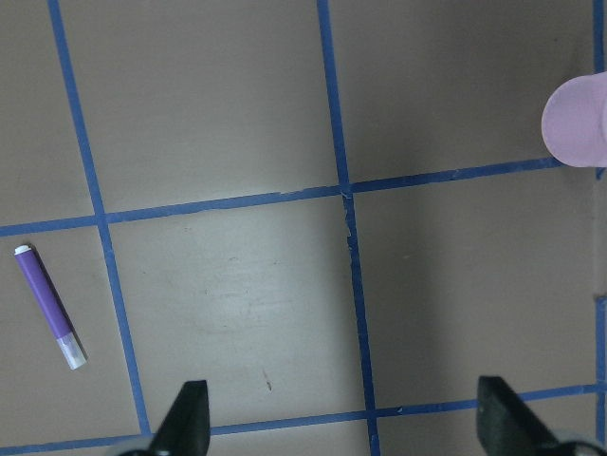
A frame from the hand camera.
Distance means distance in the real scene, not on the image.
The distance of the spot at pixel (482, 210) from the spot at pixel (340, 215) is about 5 in.
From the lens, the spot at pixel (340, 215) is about 17 in away.
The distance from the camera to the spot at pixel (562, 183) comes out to 17 in.
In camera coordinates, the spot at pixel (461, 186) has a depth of 17 in.
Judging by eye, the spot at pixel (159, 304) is 18 in from the camera.
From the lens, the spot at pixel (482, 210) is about 17 in away.
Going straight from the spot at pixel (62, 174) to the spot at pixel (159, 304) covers 6 in.
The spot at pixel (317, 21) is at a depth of 16 in.
